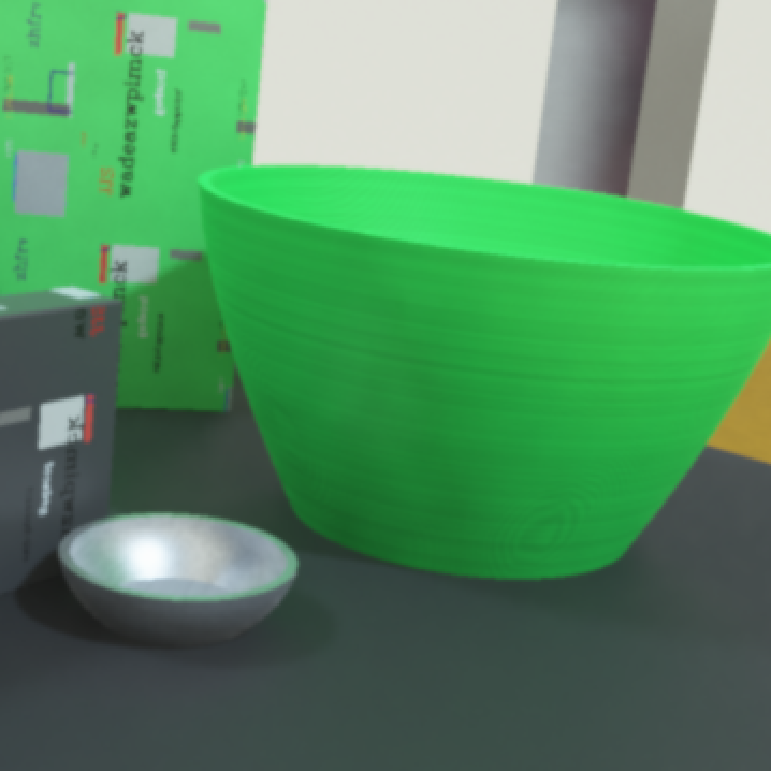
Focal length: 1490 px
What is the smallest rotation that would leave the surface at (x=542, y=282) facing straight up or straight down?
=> 81 deg.
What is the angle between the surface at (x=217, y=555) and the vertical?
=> 33 deg.
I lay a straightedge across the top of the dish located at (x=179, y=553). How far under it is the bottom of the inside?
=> 1.5 centimeters.
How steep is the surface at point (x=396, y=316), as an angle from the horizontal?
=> 75 deg.
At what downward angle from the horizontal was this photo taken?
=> 14 deg.
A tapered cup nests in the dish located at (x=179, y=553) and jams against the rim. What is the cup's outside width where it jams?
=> 5.6 centimeters.
